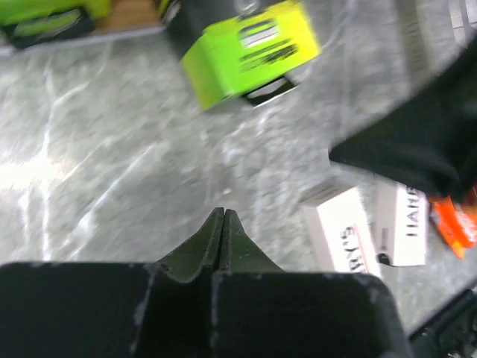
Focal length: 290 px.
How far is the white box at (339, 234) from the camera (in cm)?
30.5
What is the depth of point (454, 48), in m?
0.453
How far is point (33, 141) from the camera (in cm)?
21.0
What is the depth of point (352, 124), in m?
0.352
